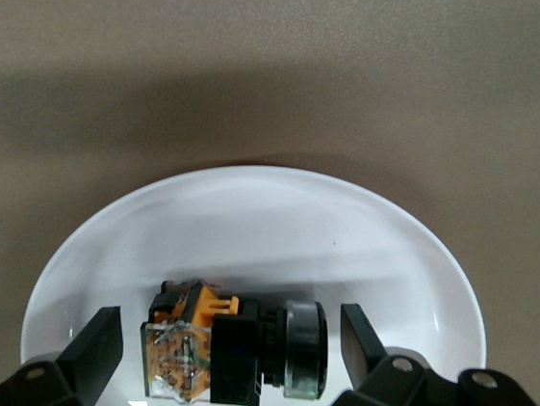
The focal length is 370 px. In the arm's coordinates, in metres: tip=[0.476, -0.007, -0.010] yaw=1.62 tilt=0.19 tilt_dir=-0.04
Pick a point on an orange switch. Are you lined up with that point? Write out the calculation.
Orange switch: at (224, 353)
Spot straight below the gripper: (230, 311)
Error right in the picture ≈ 0.000 m
Error up in the picture ≈ 0.007 m (as if seen from straight overhead; perspective puts the point's pixel below the landing spot)
Picture right, in the arm's axes = (cos(yaw), sin(yaw)) = (cos(1.62), sin(1.62)) = (-0.049, 0.999)
Picture up, in the arm's axes = (-sin(yaw), cos(yaw)) = (-0.999, -0.049)
Move = error right × picture right + error up × picture up = 0.000 × (-0.049, 0.999) + 0.007 × (-0.999, -0.049) = (-0.007, 0.000) m
Target = tip + move = (0.476, -0.007) + (-0.007, 0.000) = (0.469, -0.007) m
Length of the move = √((-0.007)² + 0.000²) = 0.007 m
Lined up (within 0.02 m)? 0.007 < 0.02, so yes
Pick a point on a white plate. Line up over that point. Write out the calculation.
White plate: at (253, 223)
Spot straight below the gripper: (230, 311)
Error right in the picture ≈ 0.010 m
Error up in the picture ≈ 0.044 m
Picture right, in the arm's axes = (cos(yaw), sin(yaw)) = (cos(1.62), sin(1.62)) = (-0.049, 0.999)
Picture up, in the arm's axes = (-sin(yaw), cos(yaw)) = (-0.999, -0.049)
Move = error right × picture right + error up × picture up = 0.010 × (-0.049, 0.999) + 0.044 × (-0.999, -0.049) = (-0.044, 0.008) m
Target = tip + move = (0.476, -0.007) + (-0.044, 0.008) = (0.432, 0.001) m
Length of the move = √((-0.044)² + 0.008²) = 0.045 m
Already lined up (within 0.02 m)? 0.045 ≥ 0.02, so no
